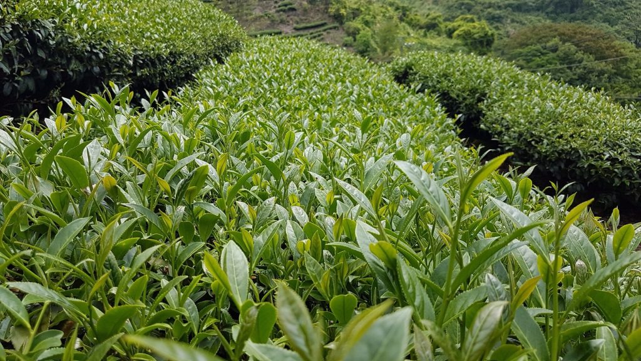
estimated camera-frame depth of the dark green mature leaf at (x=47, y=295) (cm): 41.6
